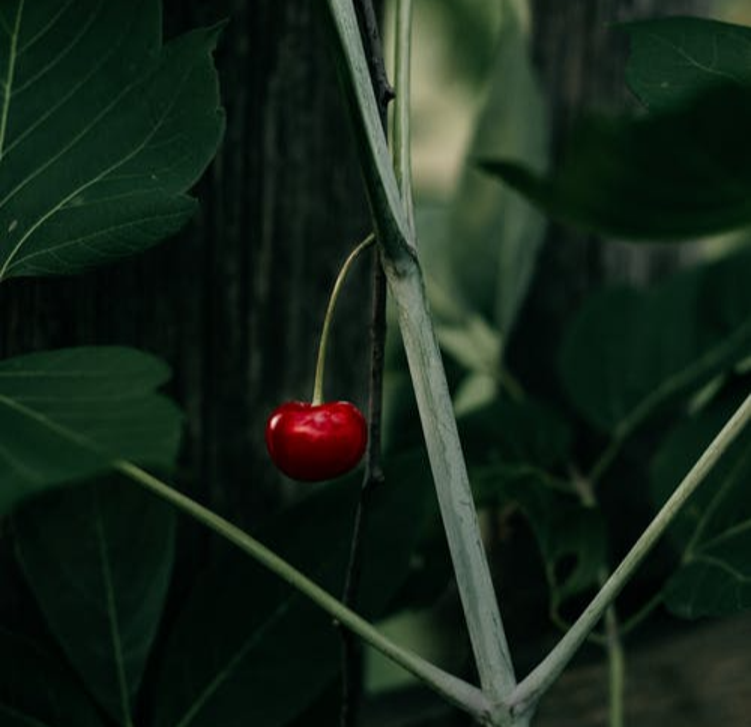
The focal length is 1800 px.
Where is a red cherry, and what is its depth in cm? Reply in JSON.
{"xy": [316, 439], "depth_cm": 37.2}
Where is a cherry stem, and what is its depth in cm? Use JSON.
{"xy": [331, 316], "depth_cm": 40.0}
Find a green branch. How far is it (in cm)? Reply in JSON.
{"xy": [317, 595], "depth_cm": 35.4}
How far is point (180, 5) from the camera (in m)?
0.44
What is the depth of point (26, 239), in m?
0.37
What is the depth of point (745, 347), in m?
0.50
